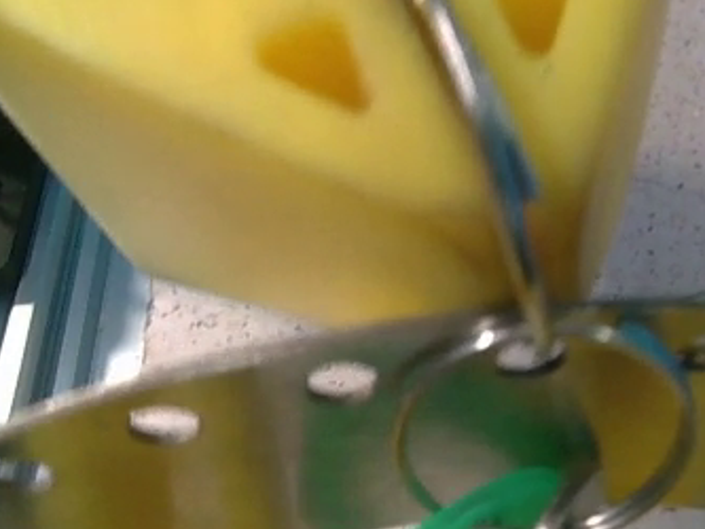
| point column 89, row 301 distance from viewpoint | 345 millimeters |
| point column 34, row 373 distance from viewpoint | 326 millimeters |
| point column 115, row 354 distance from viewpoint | 330 millimeters |
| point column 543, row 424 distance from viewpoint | 82 millimeters |
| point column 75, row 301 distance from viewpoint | 347 millimeters |
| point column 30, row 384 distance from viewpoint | 323 millimeters |
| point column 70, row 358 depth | 331 millimeters |
